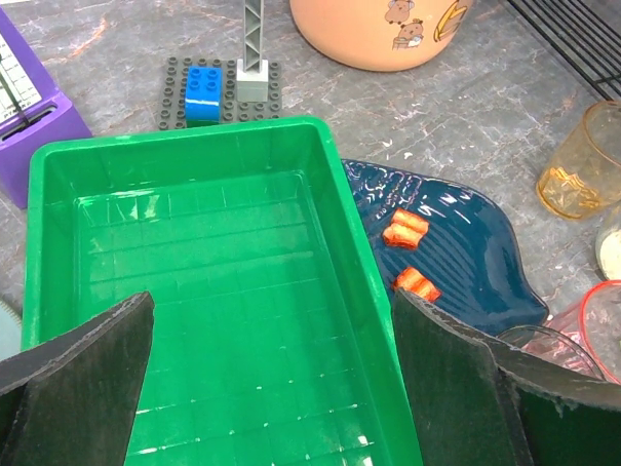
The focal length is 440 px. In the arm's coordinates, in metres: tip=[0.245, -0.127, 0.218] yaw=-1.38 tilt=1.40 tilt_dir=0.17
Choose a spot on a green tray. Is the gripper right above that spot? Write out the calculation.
Green tray: at (176, 139)
Going straight down, the gripper lands at: (256, 413)
Offset right in the image ~ -0.072 m
Offset up in the image ~ 0.206 m
Image right, in the arm's axes = (cos(yaw), sin(yaw)) = (cos(-1.38), sin(-1.38)) = (0.190, -0.982)
Image up, in the arm's axes = (-sin(yaw), cos(yaw)) = (0.982, 0.190)
Move = offset right * image right + offset up * image up = -0.072 * (0.190, -0.982) + 0.206 * (0.982, 0.190) = (0.189, 0.110) m
New position = tip + move = (0.245, -0.127) + (0.189, 0.110) = (0.434, -0.017) m
Distance to move = sqrt(0.189**2 + 0.110**2) = 0.219 m
Lined up (within 0.02 m)? 0.219 >= 0.02, so no
